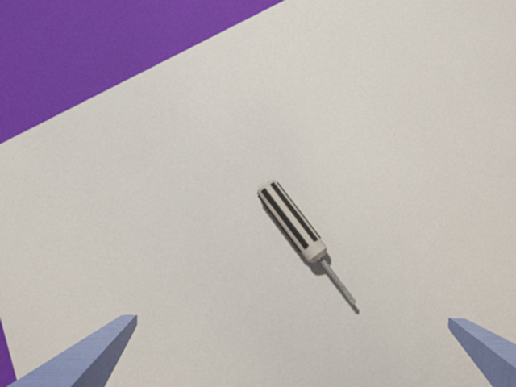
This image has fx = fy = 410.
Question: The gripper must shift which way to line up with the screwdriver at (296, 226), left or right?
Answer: right

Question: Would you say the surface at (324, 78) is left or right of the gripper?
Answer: right

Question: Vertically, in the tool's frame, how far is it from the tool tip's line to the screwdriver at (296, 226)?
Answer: up by 0.5 centimetres

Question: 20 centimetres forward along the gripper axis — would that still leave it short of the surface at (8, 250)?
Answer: no

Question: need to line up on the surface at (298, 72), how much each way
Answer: right by 1.5 centimetres, up by 10.5 centimetres

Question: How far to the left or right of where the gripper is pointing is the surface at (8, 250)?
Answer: left by 19.6 centimetres

